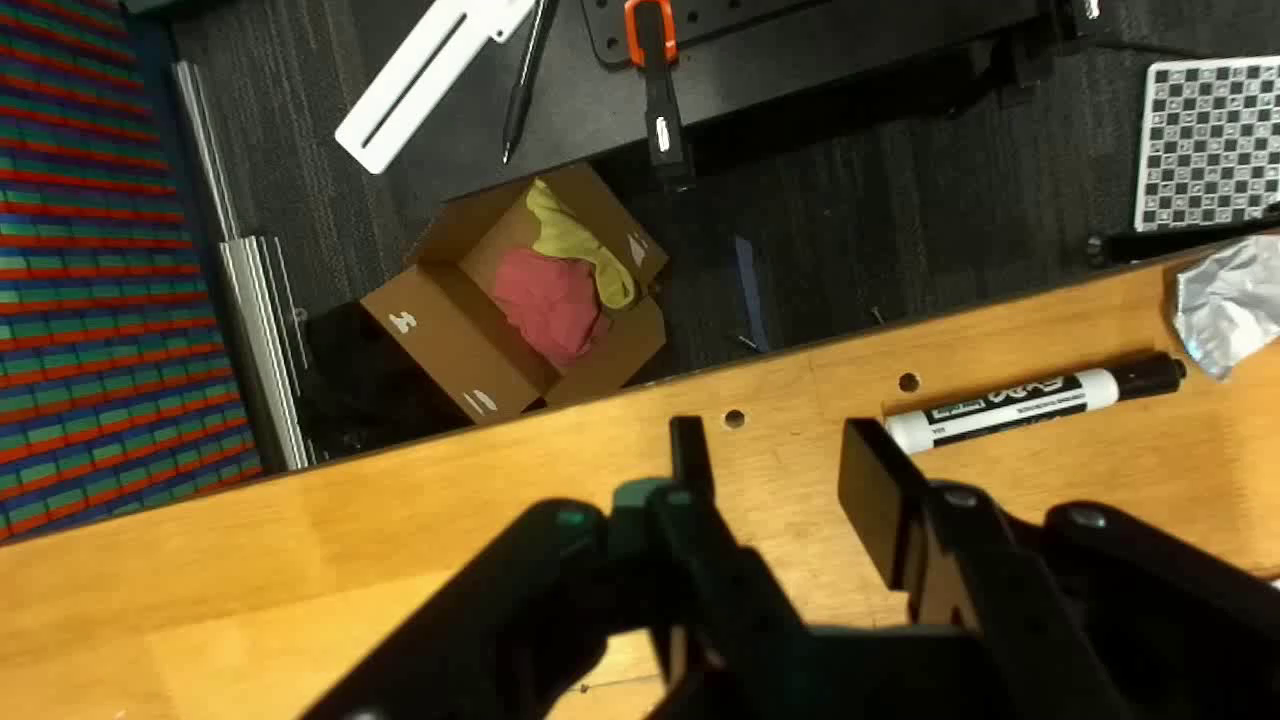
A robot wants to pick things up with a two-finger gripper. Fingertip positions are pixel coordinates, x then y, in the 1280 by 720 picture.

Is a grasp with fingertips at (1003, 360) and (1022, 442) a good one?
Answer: Yes

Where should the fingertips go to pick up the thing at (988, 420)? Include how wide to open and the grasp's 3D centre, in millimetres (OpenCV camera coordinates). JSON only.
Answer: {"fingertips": [[1024, 354], [1043, 437]], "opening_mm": 38, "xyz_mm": [171, 14, 321]}

